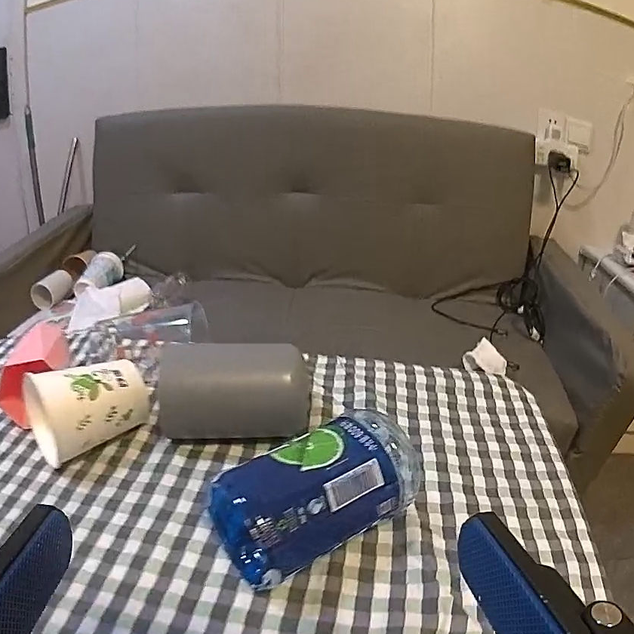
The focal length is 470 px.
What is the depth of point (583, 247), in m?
1.063
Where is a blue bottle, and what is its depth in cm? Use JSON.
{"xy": [303, 497], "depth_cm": 22.0}
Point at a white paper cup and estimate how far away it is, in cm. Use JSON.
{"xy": [80, 409], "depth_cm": 29.9}
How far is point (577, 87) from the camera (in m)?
0.839
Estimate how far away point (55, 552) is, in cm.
9.5
